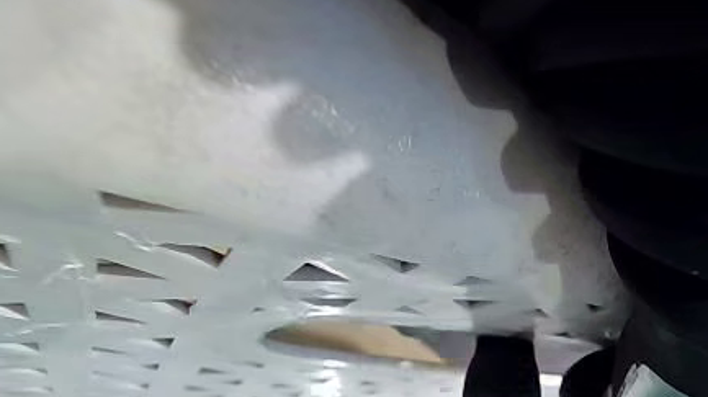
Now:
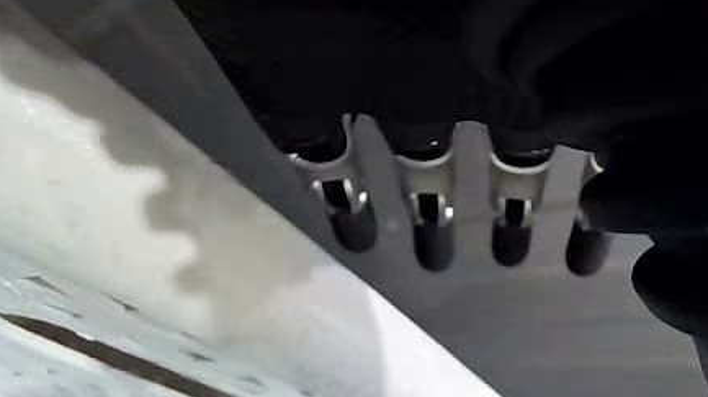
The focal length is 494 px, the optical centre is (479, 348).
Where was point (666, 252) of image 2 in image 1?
on the gripper
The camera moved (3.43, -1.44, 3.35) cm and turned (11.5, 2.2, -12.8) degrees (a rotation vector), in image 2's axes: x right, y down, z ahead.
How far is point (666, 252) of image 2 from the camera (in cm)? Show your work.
Same point in image 1: it moves with the camera, so can't triangulate
Depth ≈ 6.2 cm
